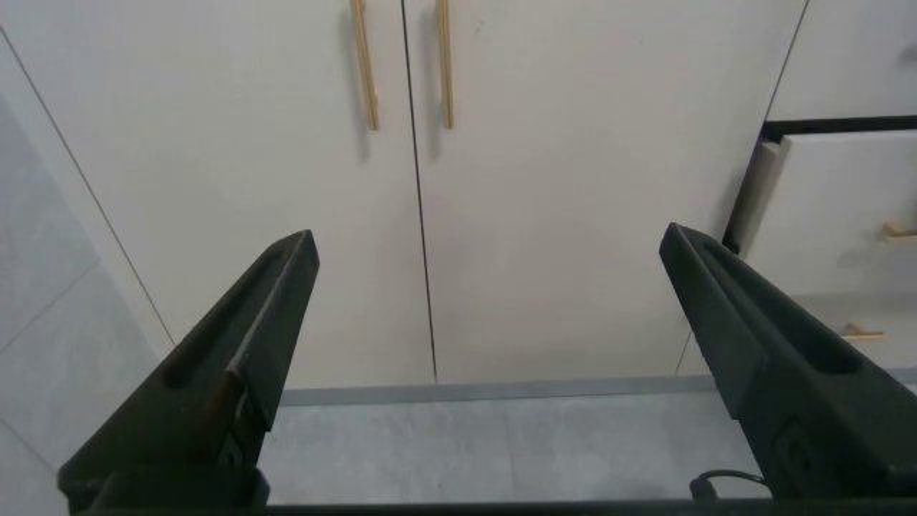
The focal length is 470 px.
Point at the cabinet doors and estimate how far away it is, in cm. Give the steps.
Pixel: (575, 171)
Opposite edges: (423, 191), (735, 191)
Size in pixels = 735 - 423 = 312 px
Physical size: about 39.2 cm
Depth = focal length * physical size / size in pixels = 470 * 39.2 / 312 = 59.1 cm
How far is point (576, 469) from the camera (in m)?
0.771
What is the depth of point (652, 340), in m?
0.737
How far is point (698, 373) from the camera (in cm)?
77.9
